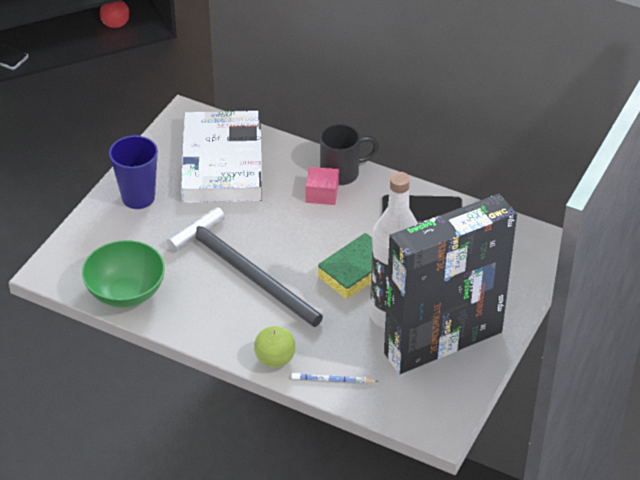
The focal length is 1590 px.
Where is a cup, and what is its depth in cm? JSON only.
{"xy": [135, 170], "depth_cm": 270.9}
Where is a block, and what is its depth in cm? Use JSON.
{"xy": [322, 185], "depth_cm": 277.4}
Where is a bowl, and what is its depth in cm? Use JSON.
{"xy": [123, 273], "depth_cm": 267.4}
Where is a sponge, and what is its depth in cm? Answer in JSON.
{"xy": [349, 267], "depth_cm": 265.1}
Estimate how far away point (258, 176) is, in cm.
280.0
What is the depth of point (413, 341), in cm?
248.4
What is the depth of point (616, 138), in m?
2.024
